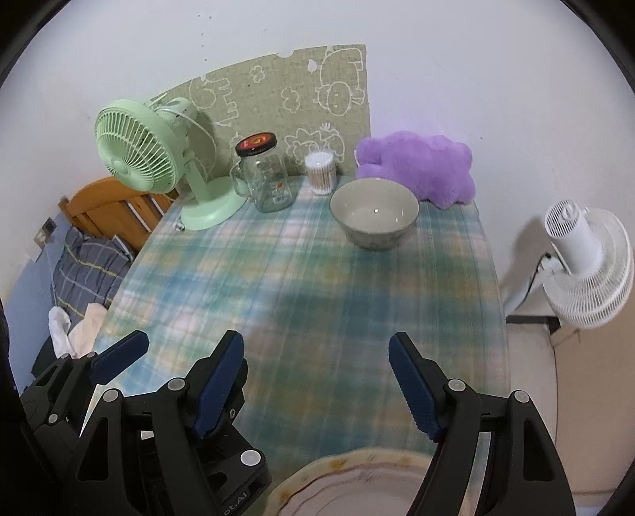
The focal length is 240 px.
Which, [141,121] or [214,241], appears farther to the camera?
[214,241]

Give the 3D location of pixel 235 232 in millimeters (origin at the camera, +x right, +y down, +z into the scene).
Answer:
(-153, -76, 444)

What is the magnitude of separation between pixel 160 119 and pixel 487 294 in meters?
0.54

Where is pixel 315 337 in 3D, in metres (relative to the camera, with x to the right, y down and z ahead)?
(-0.001, 0.083, 0.307)

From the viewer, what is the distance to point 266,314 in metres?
0.34

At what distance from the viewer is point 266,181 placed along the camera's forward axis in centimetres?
39.8

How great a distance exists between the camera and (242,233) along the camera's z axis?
43.8 cm

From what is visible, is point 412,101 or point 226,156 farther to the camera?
point 226,156

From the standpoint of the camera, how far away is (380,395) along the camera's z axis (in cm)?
25.1

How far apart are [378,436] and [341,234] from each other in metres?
0.30

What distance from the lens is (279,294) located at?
0.35 m

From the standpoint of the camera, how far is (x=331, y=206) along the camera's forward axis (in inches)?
13.34

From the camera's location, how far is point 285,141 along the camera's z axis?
18.38 inches

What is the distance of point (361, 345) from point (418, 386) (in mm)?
219

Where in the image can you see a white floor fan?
(587, 262)

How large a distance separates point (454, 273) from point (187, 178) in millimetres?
527

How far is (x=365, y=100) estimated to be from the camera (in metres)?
0.36

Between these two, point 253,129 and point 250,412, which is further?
point 253,129

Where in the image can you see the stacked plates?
(357,482)
